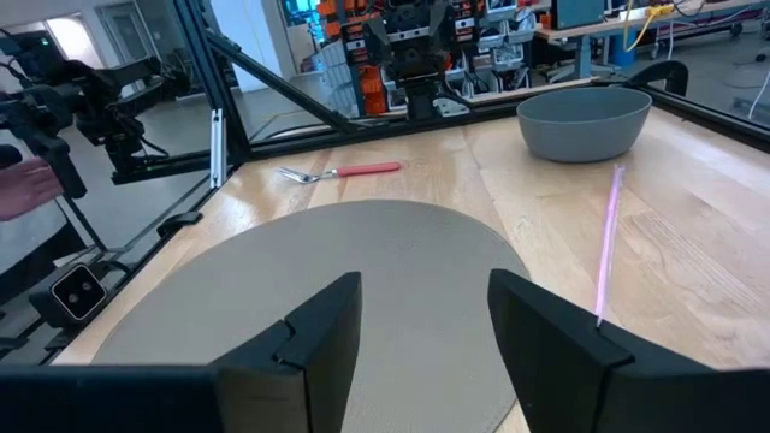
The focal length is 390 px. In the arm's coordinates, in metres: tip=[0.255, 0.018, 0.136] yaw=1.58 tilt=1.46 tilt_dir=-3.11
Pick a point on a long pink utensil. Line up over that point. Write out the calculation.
Long pink utensil: at (610, 221)
Spot straight below the gripper: below the image
Offset right in the image: about 0.184 m
Offset up in the image: about 0.249 m
Image right, in the arm's axes = (cos(yaw), sin(yaw)) = (cos(1.58), sin(1.58)) = (-0.009, 1.000)
Image up, in the arm's axes = (-sin(yaw), cos(yaw)) = (-1.000, -0.009)
Move = offset right * image right + offset up * image up = 0.184 * (-0.009, 1.000) + 0.249 * (-1.000, -0.009) = (-0.251, 0.182) m
New position = tip + move = (0.255, 0.018) + (-0.251, 0.182) = (0.004, 0.200) m
Length of the move = sqrt((-0.251)^2 + 0.182^2) = 0.310 m
Lined up before moving (within 0.02 m)? 0.310 >= 0.02, so no
